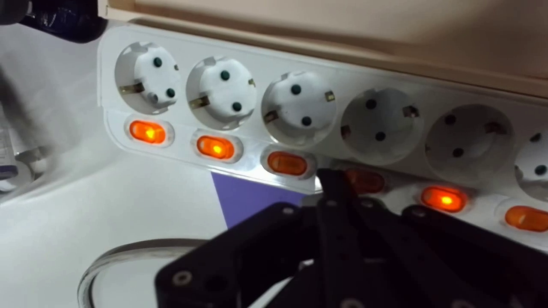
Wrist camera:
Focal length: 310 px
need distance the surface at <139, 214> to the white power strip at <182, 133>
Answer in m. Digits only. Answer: 0.107
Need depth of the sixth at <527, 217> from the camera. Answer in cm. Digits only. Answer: 15.8
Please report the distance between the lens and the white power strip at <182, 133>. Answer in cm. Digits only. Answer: 18.1
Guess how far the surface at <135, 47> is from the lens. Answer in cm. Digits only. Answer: 17.2
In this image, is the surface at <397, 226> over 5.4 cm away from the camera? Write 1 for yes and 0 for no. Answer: 1
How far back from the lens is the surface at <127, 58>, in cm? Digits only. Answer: 17.7
